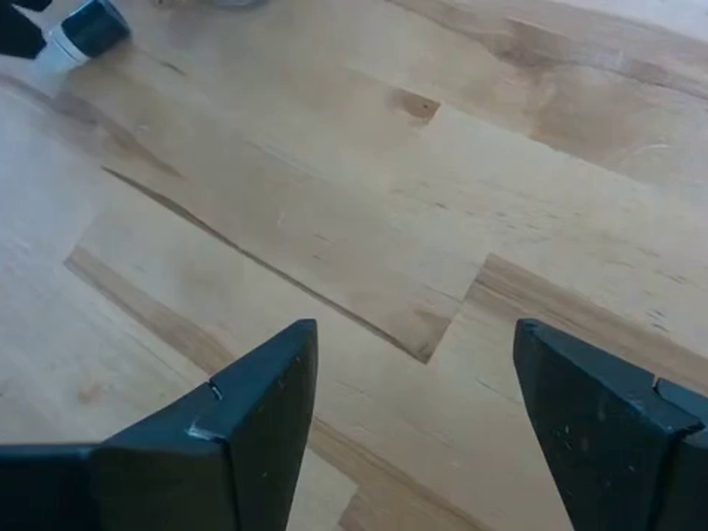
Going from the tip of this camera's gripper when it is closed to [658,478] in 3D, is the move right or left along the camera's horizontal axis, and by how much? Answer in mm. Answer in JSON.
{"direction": "right", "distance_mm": 23}

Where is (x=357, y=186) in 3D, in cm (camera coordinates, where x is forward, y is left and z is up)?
(18.3, -0.2, 3.0)

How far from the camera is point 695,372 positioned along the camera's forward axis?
5.38 inches

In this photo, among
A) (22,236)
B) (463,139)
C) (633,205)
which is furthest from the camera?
(22,236)

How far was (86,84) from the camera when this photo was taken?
23.7cm

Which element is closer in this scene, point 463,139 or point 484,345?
point 484,345

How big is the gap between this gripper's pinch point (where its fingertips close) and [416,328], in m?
0.055

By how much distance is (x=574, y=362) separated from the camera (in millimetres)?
81

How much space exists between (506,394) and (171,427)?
0.377 feet

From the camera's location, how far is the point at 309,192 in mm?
188

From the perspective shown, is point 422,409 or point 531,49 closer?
point 422,409

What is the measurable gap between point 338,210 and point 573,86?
9.7 cm

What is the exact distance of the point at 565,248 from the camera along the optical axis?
0.156 m

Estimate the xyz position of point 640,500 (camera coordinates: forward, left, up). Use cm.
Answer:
(6.4, -4.0, -3.3)

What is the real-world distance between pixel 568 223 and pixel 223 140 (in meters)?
0.141

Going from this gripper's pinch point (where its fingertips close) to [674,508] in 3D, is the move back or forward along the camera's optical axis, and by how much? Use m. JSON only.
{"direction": "back", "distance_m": 0.051}

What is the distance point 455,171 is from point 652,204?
67 millimetres

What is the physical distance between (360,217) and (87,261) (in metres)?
0.119

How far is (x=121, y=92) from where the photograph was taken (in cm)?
22.9

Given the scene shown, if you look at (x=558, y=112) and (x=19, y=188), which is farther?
(x=19, y=188)

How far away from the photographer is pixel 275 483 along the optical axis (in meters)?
0.076

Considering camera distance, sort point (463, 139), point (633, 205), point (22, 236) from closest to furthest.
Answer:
point (633, 205) → point (463, 139) → point (22, 236)

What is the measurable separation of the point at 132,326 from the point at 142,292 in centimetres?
1.4

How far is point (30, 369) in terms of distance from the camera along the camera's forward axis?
0.201 meters

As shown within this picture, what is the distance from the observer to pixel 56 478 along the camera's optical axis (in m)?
0.035

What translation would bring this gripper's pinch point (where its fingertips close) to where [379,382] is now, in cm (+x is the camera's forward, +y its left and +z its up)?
(5.3, 0.8, -2.1)

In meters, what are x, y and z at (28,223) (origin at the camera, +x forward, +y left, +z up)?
(0.222, 0.145, 0.019)
